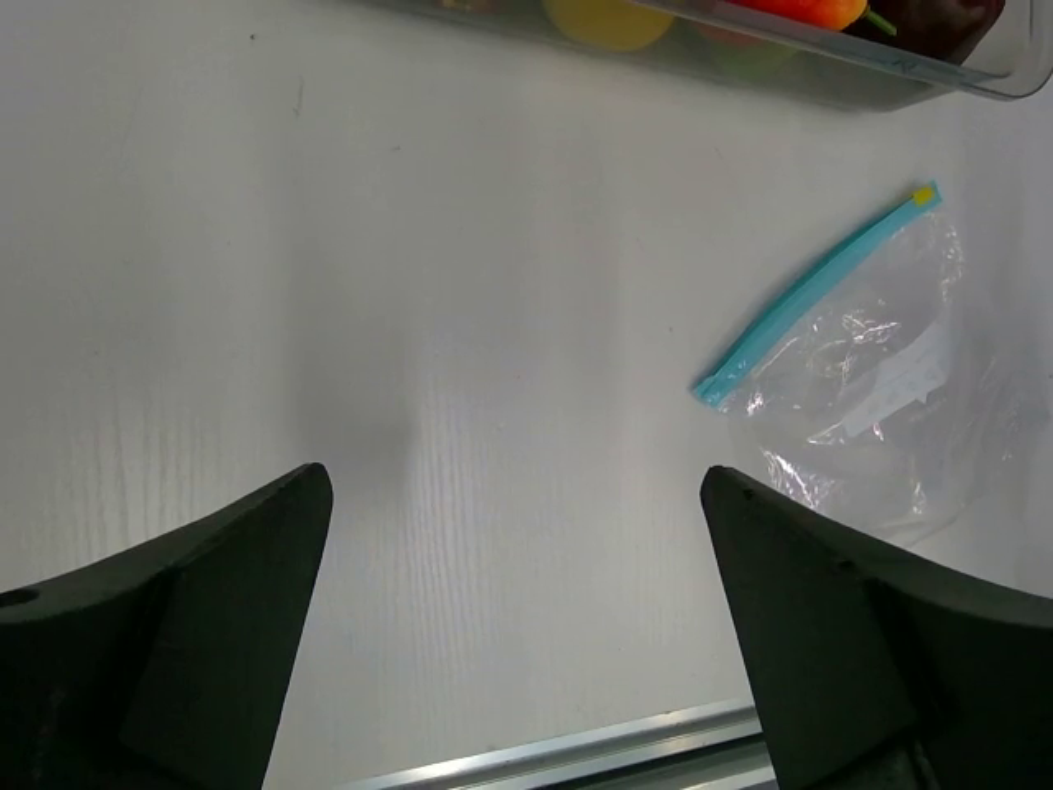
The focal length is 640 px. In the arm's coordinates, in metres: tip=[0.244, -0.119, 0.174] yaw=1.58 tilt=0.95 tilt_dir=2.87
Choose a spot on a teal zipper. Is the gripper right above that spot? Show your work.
Teal zipper: at (747, 353)
Where the gripper would land: (399, 452)
Gap right in the image ≈ 0.198 m
Gap up in the image ≈ 0.056 m
Image right, in the arm's axes = (cos(yaw), sin(yaw)) = (cos(1.58), sin(1.58)) = (-0.009, 1.000)
Image up, in the arm's axes = (-sin(yaw), cos(yaw)) = (-1.000, -0.009)
Move = gap right * image right + gap up * image up = 0.198 * (-0.009, 1.000) + 0.056 * (-1.000, -0.009) = (-0.058, 0.197) m
New position = tip + move = (0.244, -0.119) + (-0.058, 0.197) = (0.186, 0.078) m
Length of the move = sqrt((-0.058)^2 + 0.197^2) = 0.205 m
Lined up (within 0.02 m)? 0.205 >= 0.02, so no
